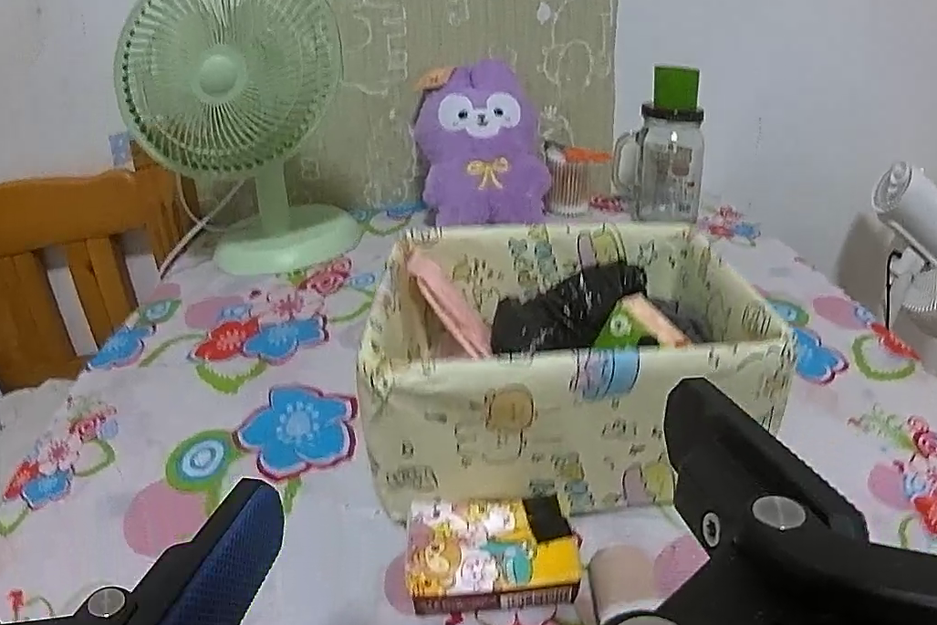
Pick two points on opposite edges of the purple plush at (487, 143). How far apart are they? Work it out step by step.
Actual span ≈ 13.3 cm
Endpoints: (420, 153), (539, 137)
Apparent span = sqrt((539 - 420)^2 + (153 - 137)^2) = 120 px
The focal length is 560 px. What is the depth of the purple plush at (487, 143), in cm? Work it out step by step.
Distance from the camera = focal length * actual span / apparent span = 560 * 13.3 / 120 = 62.1 cm
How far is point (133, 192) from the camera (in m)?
0.588
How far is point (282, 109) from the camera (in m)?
0.434
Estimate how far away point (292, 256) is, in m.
0.540
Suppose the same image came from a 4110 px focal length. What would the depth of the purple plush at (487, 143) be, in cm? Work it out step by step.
Distance from the camera = focal length * actual span / apparent span = 4110 * 13.3 / 120 = 455.5 cm
